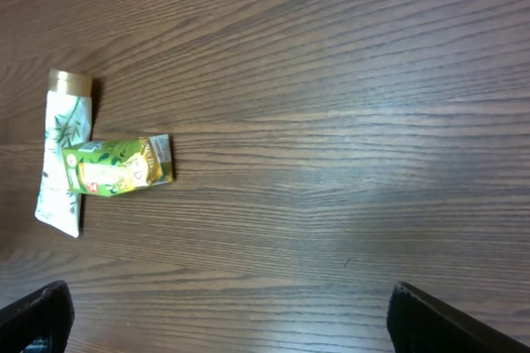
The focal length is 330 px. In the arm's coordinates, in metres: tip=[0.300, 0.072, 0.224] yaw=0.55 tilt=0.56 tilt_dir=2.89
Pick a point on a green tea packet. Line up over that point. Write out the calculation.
Green tea packet: pixel (113, 167)
Where the gripper would land: (327, 209)
Gap right in the image ≈ -0.219 m
Gap up in the image ≈ 0.038 m
Image right, in the arm's axes = (cos(yaw), sin(yaw)) = (cos(0.55), sin(0.55)) = (0.853, 0.523)
Image up, in the arm's axes = (-sin(yaw), cos(yaw)) = (-0.523, 0.853)
Move = gap right · image right + gap up · image up = -0.219 · (0.853, 0.523) + 0.038 · (-0.523, 0.853) = (-0.207, -0.082) m
Goal = tip + move = (0.300, 0.072) + (-0.207, -0.082) = (0.093, -0.010) m
Length of the move = √((-0.207)² + (-0.082)²) = 0.223 m
Already lined up (within 0.02 m)? 0.223 ≥ 0.02, so no
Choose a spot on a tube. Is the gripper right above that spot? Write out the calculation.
Tube: pixel (68, 114)
Where the gripper would land: (327, 209)
Gap right in the image ≈ -0.306 m
Gap up in the image ≈ 0.104 m
Image right, in the arm's axes = (cos(yaw), sin(yaw)) = (cos(0.55), sin(0.55)) = (0.853, 0.523)
Image up, in the arm's axes = (-sin(yaw), cos(yaw)) = (-0.523, 0.853)
Move = gap right · image right + gap up · image up = -0.306 · (0.853, 0.523) + 0.104 · (-0.523, 0.853) = (-0.315, -0.071) m
Goal = tip + move = (0.300, 0.072) + (-0.315, -0.071) = (-0.015, 0.001) m
Length of the move = √((-0.315)² + (-0.071)²) = 0.323 m
Lined up (within 0.02 m)? 0.323 ≥ 0.02, so no
